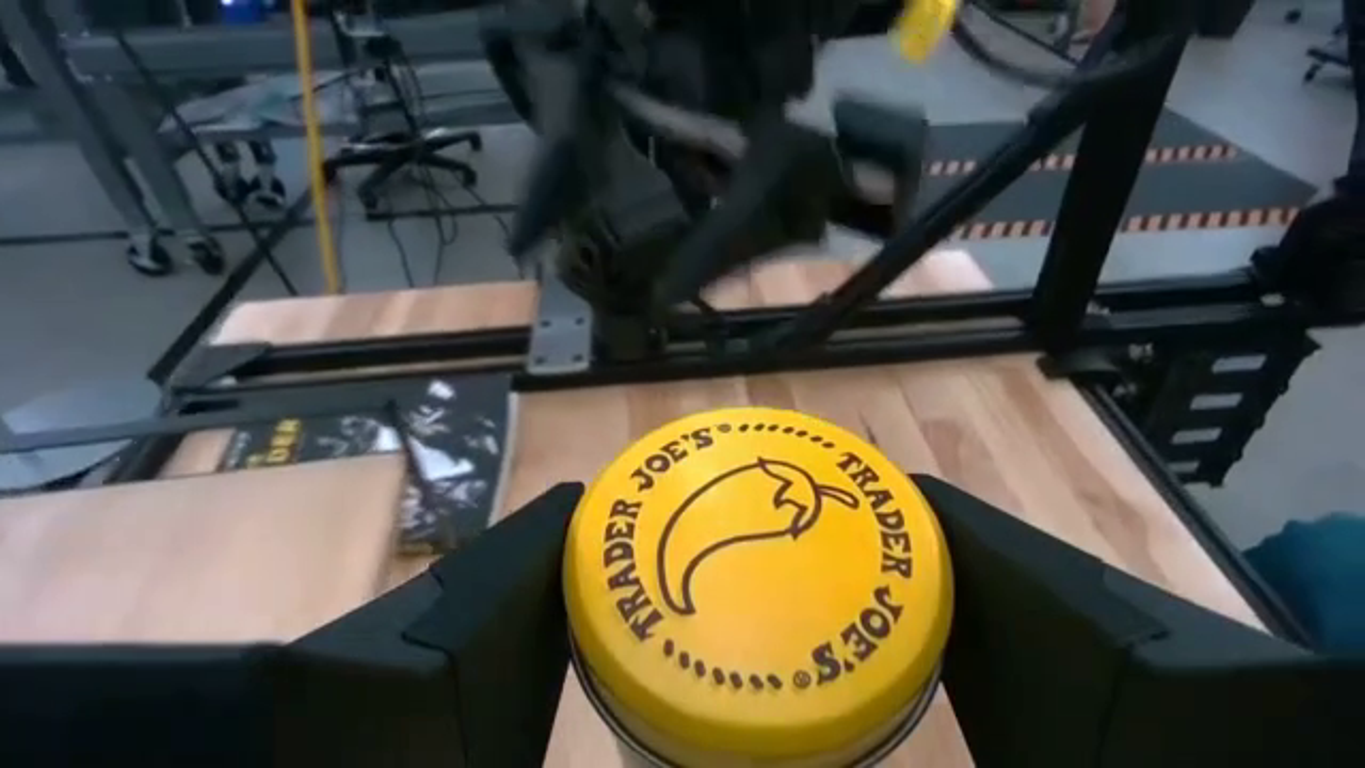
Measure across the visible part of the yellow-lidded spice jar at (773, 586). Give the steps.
True span: about 4.6 cm
Edges: (564, 586), (952, 586)
Span in pixels = 952 - 564 = 388 px
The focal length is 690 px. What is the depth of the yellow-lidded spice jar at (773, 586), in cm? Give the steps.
Depth = focal length * true span / span in pixels = 690 * 4.6 / 388 = 8.2 cm
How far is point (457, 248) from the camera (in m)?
2.31
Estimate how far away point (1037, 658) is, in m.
0.07
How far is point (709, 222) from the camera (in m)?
0.24
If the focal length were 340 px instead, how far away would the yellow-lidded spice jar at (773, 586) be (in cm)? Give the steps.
Depth = focal length * true span / span in pixels = 340 * 4.6 / 388 = 4.0 cm
